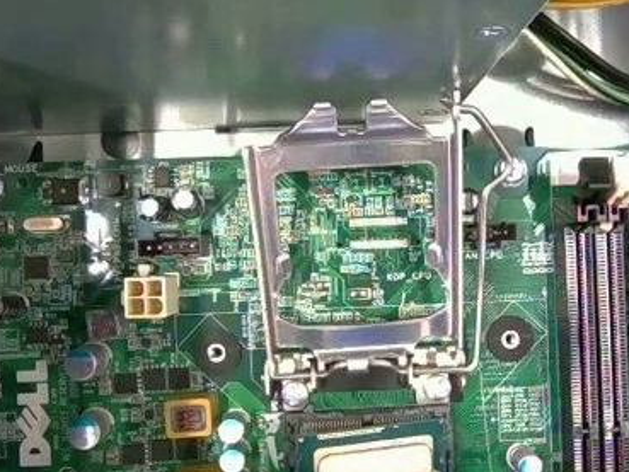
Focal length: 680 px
Give an estimate of the distance between the motherboard @ (50, 346) and the spot at (21, 258). Tell me briefly. ~2 cm
The spot at (386, 302) closer than 9 cm to the lens? No
What's the range from the camera to the spot at (21, 258)? Tell me briefly. Looks like 18 cm.
In this picture, how far from the camera is the spot at (268, 53)? Tell me briefly. I'd estimate 12 cm.
Determine whether the spot at (75, 171) or the spot at (266, 48) is closer to the camera. Tell me briefly. The spot at (266, 48), it seems.
